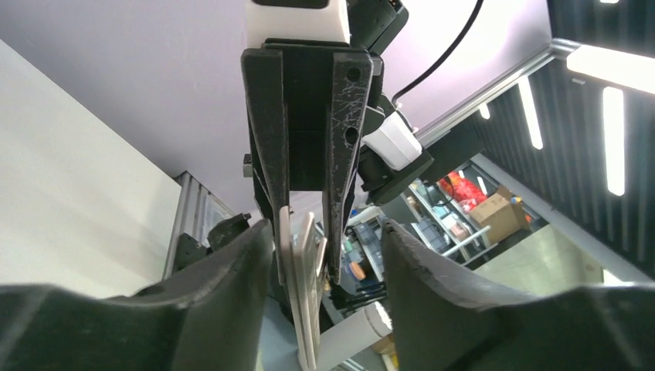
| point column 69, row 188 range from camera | 45.9 centimeters |
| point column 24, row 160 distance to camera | 42.3 centimeters |
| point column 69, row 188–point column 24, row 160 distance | 5.9 centimeters |
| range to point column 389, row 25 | 25.7 centimeters |
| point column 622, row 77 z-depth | 63.9 centimeters |
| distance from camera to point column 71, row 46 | 59.8 centimeters |
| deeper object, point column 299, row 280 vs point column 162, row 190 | point column 162, row 190 |
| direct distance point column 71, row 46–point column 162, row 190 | 30.2 centimeters |
